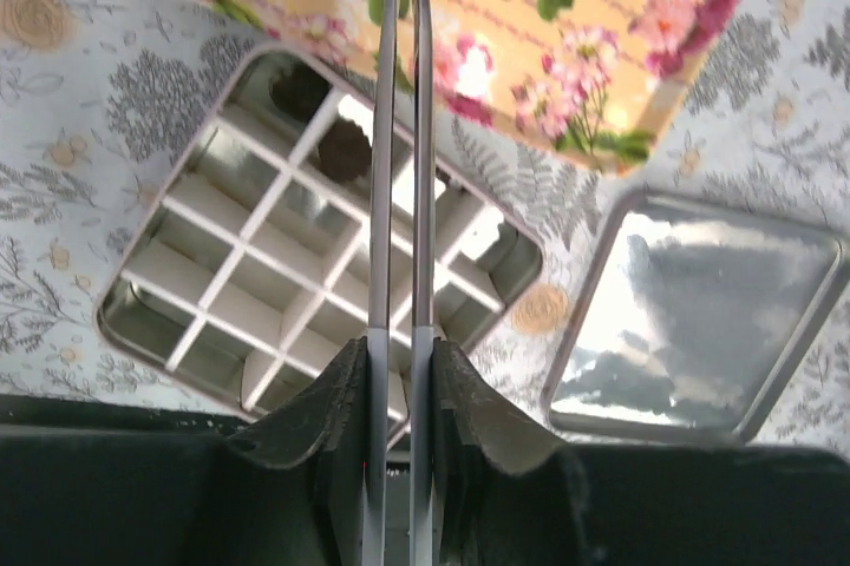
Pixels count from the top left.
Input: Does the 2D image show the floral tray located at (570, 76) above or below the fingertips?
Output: The floral tray located at (570, 76) appears above the fingertips in the 2D image.
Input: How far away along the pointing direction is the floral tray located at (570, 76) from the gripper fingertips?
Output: It's 19.4 centimetres.
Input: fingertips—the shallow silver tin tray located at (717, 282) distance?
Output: Something like 30.0 centimetres.
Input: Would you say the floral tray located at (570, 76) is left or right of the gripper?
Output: That's right.
